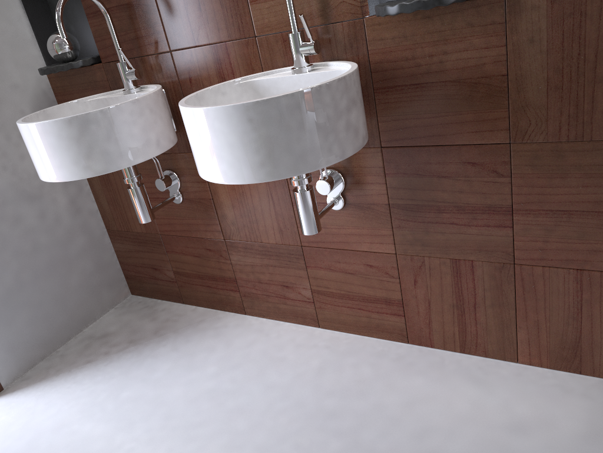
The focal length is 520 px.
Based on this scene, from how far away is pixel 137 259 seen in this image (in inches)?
83.9

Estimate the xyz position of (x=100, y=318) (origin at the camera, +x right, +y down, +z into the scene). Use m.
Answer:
(-0.82, 0.38, 2.14)

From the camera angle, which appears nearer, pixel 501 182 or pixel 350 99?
pixel 350 99

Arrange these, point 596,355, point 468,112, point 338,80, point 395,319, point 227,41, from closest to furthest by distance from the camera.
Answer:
point 338,80 → point 468,112 → point 596,355 → point 227,41 → point 395,319

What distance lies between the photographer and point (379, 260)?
1.52m

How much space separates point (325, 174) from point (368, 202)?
14cm

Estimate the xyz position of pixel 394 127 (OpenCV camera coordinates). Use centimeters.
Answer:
(23, -25, 131)

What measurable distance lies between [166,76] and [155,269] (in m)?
0.82

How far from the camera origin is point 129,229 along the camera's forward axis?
6.77ft

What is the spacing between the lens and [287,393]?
1.52m

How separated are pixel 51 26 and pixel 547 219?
70.3 inches

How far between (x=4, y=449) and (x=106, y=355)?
1.42 feet

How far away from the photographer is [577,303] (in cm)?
128

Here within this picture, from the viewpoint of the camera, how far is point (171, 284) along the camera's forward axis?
6.86ft

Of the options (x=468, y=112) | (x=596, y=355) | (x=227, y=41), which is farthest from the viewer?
(x=227, y=41)

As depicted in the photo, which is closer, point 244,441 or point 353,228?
point 244,441

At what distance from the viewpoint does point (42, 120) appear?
1.59 m

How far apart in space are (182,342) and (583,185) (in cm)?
136

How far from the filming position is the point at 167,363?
1772 millimetres

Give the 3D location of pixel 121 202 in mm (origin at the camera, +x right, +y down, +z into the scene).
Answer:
(-693, -94, 2011)

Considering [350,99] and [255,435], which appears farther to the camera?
[255,435]

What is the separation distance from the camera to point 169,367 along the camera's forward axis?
1748 mm

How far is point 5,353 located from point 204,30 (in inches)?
51.0
